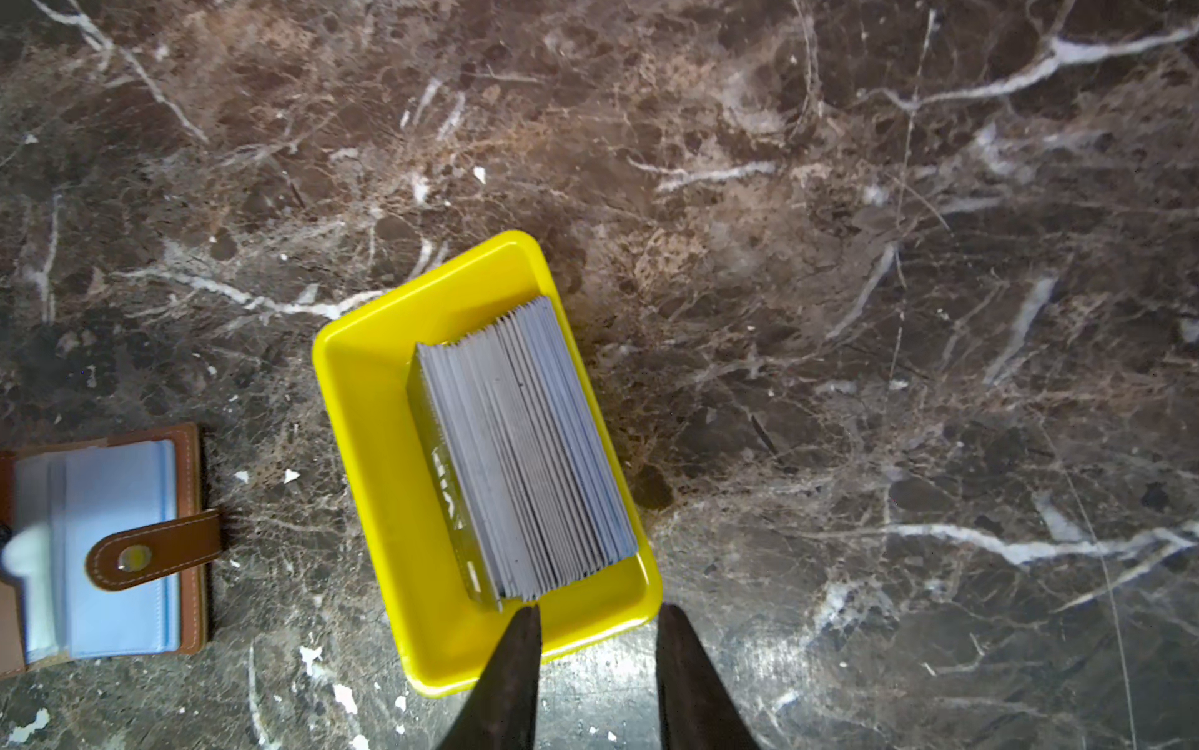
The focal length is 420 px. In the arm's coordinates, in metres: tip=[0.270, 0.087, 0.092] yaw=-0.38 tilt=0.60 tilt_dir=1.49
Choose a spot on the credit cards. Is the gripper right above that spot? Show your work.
Credit cards: pixel (531, 447)
Going straight down, the gripper lands at: (617, 569)
Offset right in the image ~ -0.027 m
Offset up in the image ~ 0.036 m
Image right, in the arm's axes = (cos(yaw), sin(yaw)) = (cos(-0.38), sin(-0.38)) = (0.929, -0.371)
Image up, in the arm's axes = (-sin(yaw), cos(yaw)) = (0.371, 0.929)
Move = offset right * image right + offset up * image up = -0.027 * (0.929, -0.371) + 0.036 * (0.371, 0.929) = (-0.012, 0.043) m
Target = tip + move = (0.270, 0.087) + (-0.012, 0.043) = (0.258, 0.130) m
Length of the move = sqrt((-0.012)**2 + 0.043**2) = 0.045 m
Lined up (within 0.02 m)? 0.045 >= 0.02, so no
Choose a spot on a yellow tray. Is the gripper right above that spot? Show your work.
Yellow tray: pixel (370, 402)
Going straight down, the gripper lands at: (617, 569)
Offset right in the image ~ -0.102 m
Offset up in the image ~ 0.053 m
Image right, in the arm's axes = (cos(yaw), sin(yaw)) = (cos(-0.38), sin(-0.38)) = (0.929, -0.371)
Image up, in the arm's axes = (-sin(yaw), cos(yaw)) = (0.371, 0.929)
Move = offset right * image right + offset up * image up = -0.102 * (0.929, -0.371) + 0.053 * (0.371, 0.929) = (-0.075, 0.087) m
Target = tip + move = (0.270, 0.087) + (-0.075, 0.087) = (0.195, 0.174) m
Length of the move = sqrt((-0.075)**2 + 0.087**2) = 0.115 m
Lined up (within 0.02 m)? 0.115 >= 0.02, so no
